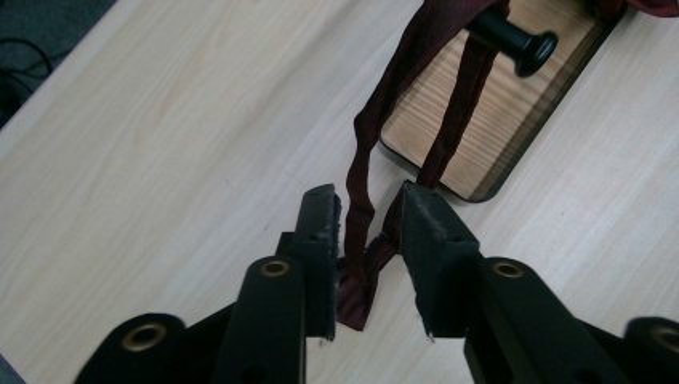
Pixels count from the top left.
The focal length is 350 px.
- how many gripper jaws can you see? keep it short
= two jaws
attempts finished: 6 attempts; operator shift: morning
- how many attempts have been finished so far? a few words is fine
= 6 attempts
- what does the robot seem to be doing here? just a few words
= handling a strip of fabric
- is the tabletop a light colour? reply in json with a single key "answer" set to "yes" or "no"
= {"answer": "yes"}
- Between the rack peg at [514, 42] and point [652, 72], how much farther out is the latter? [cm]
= 18.2
